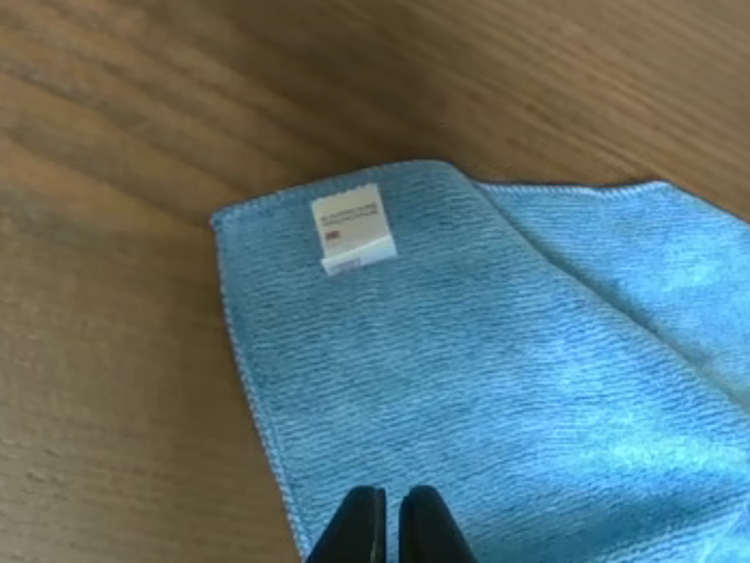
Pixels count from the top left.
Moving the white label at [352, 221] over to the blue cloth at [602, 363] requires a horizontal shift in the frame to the right.
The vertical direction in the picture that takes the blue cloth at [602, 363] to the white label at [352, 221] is up.
